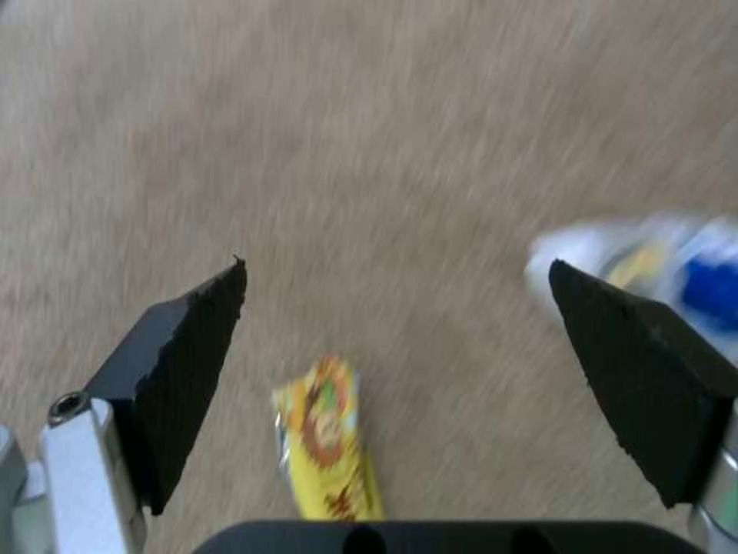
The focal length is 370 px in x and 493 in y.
### Straight-line distance, the surface at column 623, row 428 to the surface at column 676, row 451?
0.6 inches

### Work out how far the surface at column 648, row 404 is from the camera's viewpoint.
3.3 inches

### Report the depth value at the surface at column 676, row 451.
3.0 inches

### How much farther off is the surface at column 623, row 428 than the surface at column 697, row 401?
0.8 inches

